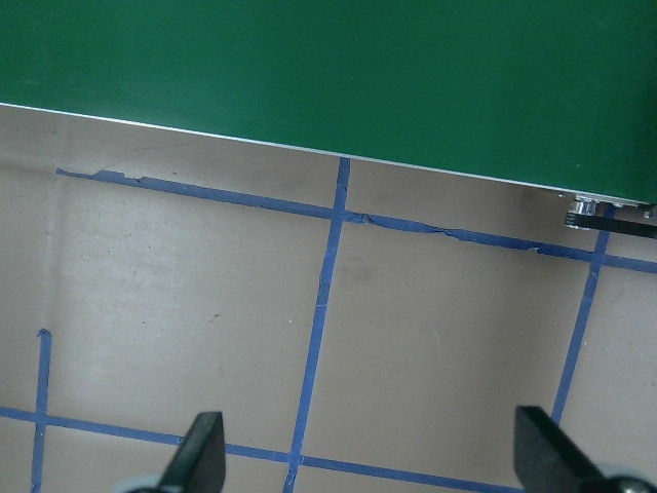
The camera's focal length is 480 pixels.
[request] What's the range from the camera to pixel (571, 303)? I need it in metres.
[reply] 0.439
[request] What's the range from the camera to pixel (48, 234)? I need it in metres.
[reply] 0.430
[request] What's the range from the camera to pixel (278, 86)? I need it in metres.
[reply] 0.341
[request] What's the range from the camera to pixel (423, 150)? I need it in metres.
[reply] 0.347
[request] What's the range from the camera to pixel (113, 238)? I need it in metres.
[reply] 0.430
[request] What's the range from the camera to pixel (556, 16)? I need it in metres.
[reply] 0.335
